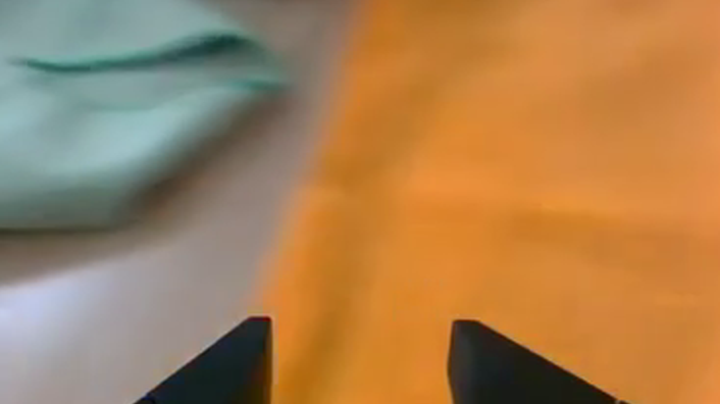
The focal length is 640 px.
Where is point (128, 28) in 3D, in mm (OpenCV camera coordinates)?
(-153, -114, 416)

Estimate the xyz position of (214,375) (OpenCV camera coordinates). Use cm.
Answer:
(-1.8, 2.2, 7.8)

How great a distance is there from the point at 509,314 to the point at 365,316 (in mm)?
56

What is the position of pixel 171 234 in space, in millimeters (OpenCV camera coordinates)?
(-94, 16, 311)

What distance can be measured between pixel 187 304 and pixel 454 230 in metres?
0.123

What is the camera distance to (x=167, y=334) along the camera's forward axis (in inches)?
10.86

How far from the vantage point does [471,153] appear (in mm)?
295

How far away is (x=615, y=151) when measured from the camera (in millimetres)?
277

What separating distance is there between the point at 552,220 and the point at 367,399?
0.342 feet

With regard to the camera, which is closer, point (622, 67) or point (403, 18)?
point (622, 67)

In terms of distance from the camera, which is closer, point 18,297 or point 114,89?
point 18,297

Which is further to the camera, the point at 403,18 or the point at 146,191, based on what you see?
the point at 403,18

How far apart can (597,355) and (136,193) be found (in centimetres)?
22.4

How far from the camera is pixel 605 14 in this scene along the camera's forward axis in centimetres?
32.6

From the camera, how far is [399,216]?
11.15 inches

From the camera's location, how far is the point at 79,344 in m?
0.284

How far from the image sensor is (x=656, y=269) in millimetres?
241

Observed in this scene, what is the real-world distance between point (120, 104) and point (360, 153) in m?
0.158

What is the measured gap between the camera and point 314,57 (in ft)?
1.193

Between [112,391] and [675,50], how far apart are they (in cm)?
29.4

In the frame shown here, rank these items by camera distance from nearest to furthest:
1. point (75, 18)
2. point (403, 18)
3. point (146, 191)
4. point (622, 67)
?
point (622, 67) < point (146, 191) < point (403, 18) < point (75, 18)

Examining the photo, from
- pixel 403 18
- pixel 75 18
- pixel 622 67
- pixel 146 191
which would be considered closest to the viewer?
pixel 622 67

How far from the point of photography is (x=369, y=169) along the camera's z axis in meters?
0.304
